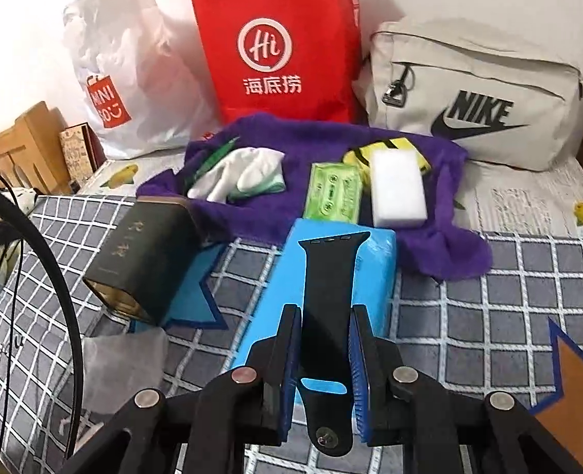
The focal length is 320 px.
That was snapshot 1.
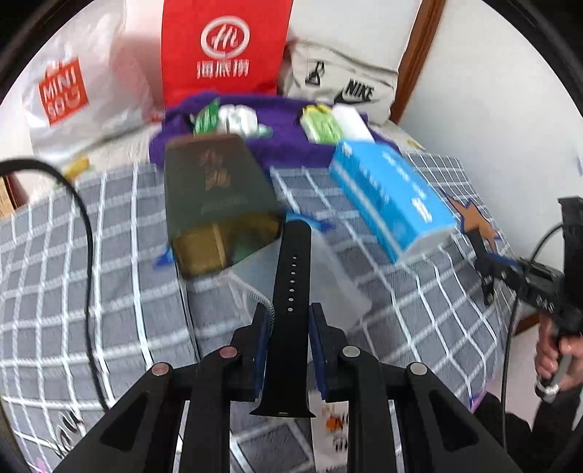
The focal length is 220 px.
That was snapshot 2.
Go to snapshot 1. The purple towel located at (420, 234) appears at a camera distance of 0.275 m.
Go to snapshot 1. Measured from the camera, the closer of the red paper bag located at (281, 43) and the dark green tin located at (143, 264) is the dark green tin.
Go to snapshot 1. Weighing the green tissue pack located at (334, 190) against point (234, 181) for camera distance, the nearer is the green tissue pack located at (334, 190).
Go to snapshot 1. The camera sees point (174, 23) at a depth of 0.517 m.
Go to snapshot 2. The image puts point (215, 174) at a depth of 0.151 m.
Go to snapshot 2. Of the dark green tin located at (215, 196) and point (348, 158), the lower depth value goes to the dark green tin located at (215, 196).
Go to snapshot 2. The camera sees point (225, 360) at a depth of 0.069 m.
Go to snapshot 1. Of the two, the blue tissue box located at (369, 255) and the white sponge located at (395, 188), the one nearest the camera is the blue tissue box.
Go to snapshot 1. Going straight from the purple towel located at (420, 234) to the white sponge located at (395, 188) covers 0.056 m.
